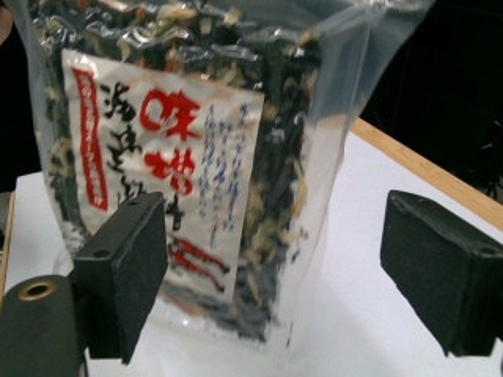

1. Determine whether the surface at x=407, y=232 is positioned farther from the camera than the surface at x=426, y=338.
No
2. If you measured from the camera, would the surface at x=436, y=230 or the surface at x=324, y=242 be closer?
The surface at x=436, y=230
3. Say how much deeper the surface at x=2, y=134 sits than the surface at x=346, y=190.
Around 79.2 centimetres
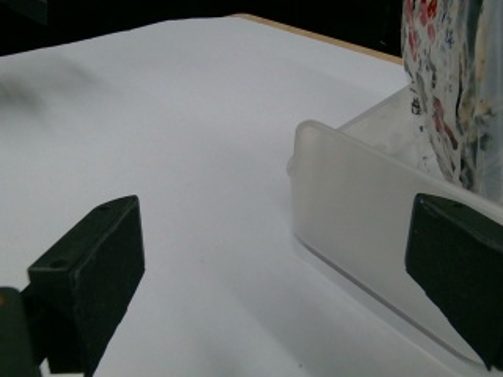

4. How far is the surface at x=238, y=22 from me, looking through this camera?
Around 58.6 centimetres
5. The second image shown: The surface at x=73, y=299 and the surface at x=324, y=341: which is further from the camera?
The surface at x=324, y=341
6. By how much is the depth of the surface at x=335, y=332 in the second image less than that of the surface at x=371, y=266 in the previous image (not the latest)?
17.8 centimetres
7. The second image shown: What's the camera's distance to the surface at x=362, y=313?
Around 17.9 centimetres
